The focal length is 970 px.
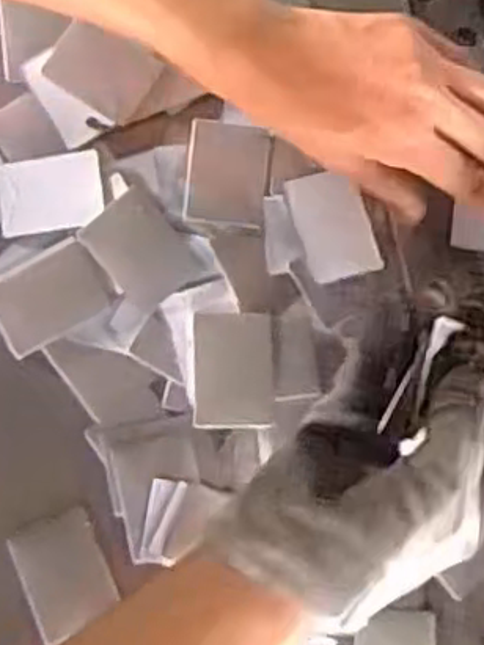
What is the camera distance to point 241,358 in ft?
1.410

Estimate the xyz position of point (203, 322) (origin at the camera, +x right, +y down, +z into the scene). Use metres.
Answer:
(-0.017, 0.000, 0.426)

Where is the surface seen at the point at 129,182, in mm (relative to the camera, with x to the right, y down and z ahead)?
(-50, -63, 427)

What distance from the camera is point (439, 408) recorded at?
1.192 ft

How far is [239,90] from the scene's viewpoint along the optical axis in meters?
0.386

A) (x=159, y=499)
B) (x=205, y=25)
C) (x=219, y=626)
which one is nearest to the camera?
(x=219, y=626)

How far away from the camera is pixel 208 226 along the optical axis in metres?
0.430

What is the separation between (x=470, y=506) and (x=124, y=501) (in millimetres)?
144

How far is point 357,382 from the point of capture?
1.270ft

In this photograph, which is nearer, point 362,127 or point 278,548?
point 278,548

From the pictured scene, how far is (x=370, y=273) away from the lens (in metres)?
0.438

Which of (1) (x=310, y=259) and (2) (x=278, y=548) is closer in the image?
(2) (x=278, y=548)

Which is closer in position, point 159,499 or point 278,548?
point 278,548

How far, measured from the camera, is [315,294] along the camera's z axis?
0.436 meters

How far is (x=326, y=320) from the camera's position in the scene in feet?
1.430

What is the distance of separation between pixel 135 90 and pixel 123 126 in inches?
0.73

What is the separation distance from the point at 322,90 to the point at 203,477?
17.3cm

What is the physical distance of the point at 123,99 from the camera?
1.428ft

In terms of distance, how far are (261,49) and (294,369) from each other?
140mm

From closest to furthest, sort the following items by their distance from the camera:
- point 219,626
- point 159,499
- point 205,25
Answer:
point 219,626 < point 205,25 < point 159,499

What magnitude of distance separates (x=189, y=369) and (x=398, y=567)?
0.418 feet

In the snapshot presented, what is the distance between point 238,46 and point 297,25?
30mm

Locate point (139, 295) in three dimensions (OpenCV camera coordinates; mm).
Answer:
(-45, -12, 424)
